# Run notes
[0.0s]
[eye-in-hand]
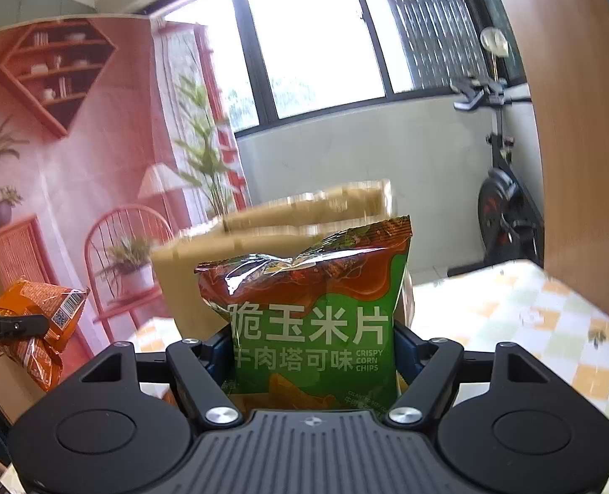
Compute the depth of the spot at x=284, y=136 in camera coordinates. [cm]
168 centimeters
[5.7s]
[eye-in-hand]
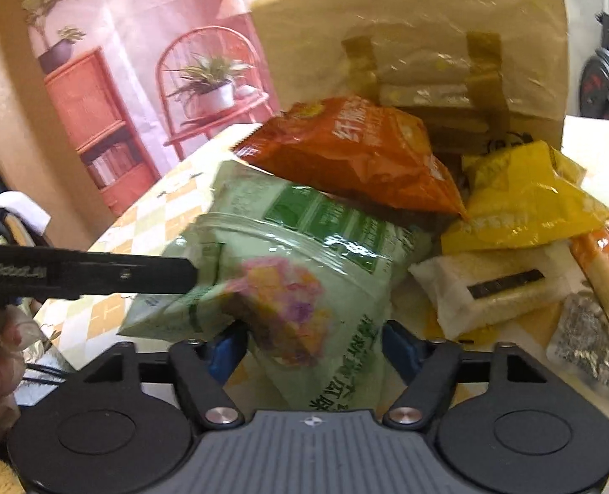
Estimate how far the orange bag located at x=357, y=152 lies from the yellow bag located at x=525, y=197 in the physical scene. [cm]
11 centimeters
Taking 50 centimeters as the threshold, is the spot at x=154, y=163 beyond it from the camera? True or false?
true
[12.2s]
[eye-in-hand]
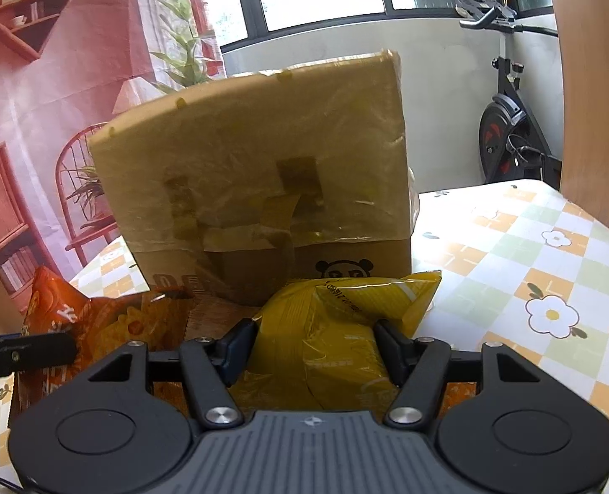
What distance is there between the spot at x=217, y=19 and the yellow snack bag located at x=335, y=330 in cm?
196 centimeters
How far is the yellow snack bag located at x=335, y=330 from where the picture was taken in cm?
13 centimeters
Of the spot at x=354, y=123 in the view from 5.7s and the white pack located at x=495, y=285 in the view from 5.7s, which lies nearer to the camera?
the white pack located at x=495, y=285 in the view from 5.7s
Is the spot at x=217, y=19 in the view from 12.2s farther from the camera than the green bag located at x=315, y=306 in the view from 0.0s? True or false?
true
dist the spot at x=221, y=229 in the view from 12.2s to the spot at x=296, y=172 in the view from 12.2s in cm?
8 centimeters
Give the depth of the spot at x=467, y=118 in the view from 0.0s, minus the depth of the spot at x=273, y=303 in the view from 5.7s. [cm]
135 centimeters
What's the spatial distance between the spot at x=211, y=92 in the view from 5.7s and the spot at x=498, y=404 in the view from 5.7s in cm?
118 centimeters
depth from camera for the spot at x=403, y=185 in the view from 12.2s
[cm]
20 centimeters
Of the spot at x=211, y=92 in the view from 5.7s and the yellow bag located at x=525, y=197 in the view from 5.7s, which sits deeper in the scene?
the spot at x=211, y=92 in the view from 5.7s
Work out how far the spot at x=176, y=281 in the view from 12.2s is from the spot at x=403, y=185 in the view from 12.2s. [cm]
24 centimeters
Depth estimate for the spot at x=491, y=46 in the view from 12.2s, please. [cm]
117 centimeters
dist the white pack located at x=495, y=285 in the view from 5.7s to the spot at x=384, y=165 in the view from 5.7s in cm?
9 centimeters
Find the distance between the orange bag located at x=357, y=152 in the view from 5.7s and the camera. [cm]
17 centimeters
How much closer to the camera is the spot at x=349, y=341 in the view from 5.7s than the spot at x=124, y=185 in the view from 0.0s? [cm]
93 centimeters
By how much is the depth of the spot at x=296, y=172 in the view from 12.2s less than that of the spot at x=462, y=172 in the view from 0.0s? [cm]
136 centimeters
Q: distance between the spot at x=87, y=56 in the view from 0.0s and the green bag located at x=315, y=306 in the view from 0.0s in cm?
139 centimeters
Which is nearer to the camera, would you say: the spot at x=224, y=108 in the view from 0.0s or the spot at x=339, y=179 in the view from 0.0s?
the spot at x=224, y=108 in the view from 0.0s
